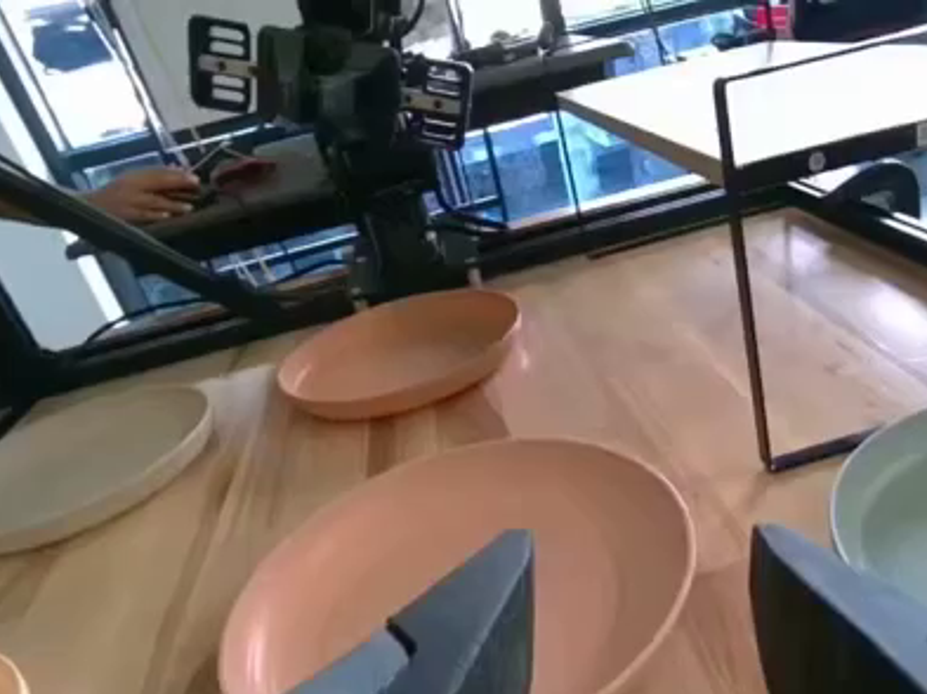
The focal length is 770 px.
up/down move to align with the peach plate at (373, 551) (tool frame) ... 5 in down
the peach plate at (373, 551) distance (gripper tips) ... 12 in
